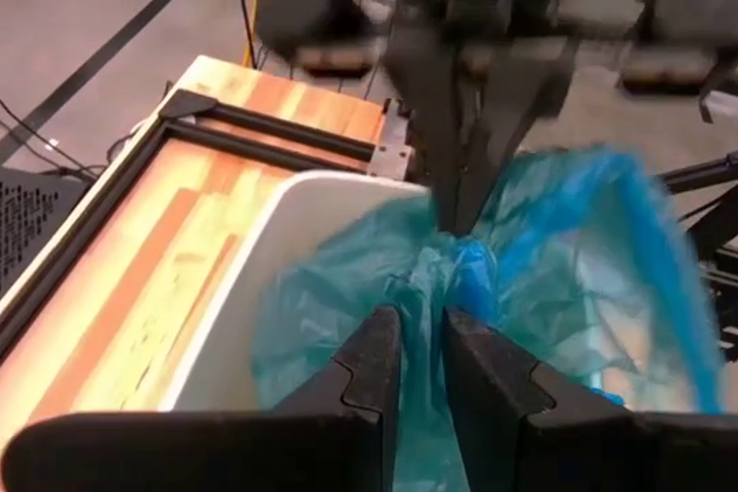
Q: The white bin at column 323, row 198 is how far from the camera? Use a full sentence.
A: The distance between the camera and the white bin at column 323, row 198 comes out to 252 mm.
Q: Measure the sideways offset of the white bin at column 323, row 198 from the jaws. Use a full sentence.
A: Seen from the wrist camera, the white bin at column 323, row 198 is offset from the fingertips by 46 mm left.
